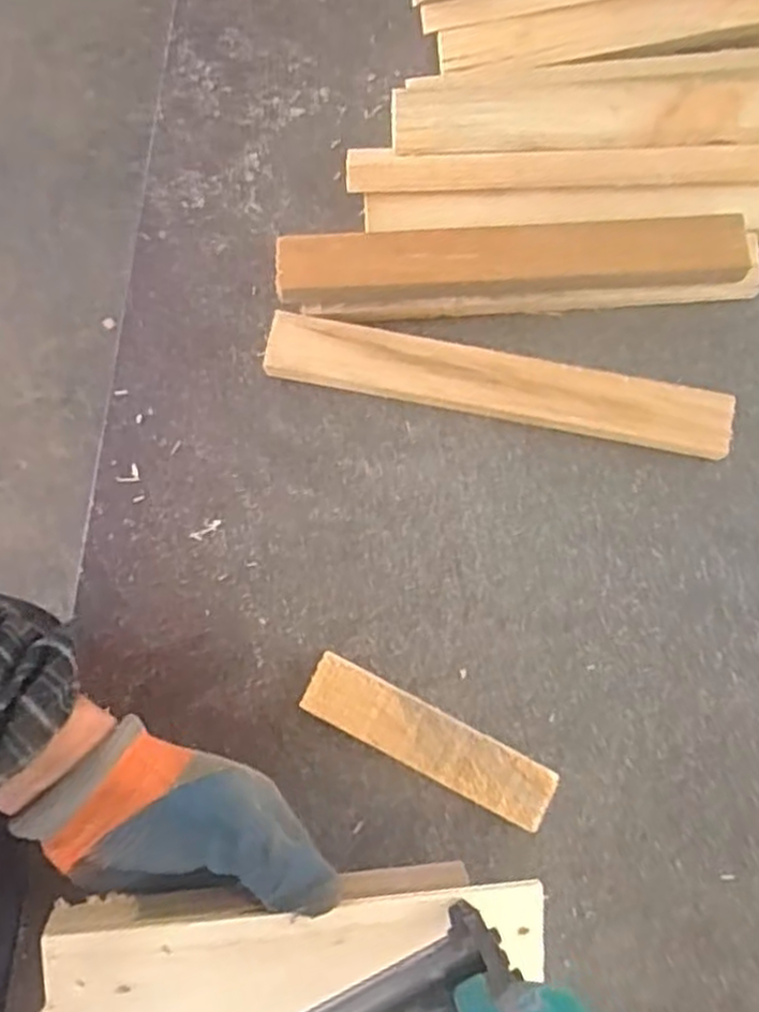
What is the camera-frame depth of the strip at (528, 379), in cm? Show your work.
Opposite edges: (267, 341), (733, 428)
Real size across the line of sight ~ 30.8 cm
Size in the image = sqrt((733 - 267)**2 + (428 - 341)**2) = 474 px
Focal length ~ 770 px
Depth = focal length * real size / size in the image = 770 * 30.8 / 474 = 50.0 cm
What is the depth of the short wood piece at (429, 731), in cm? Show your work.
Opposite edges: (311, 677), (549, 807)
Real size across the line of sight ~ 16.2 cm
Size in the image = sqrt((549 - 311)**2 + (807 - 677)**2) = 271 px
Depth = focal length * real size / size in the image = 770 * 16.2 / 271 = 46.0 cm
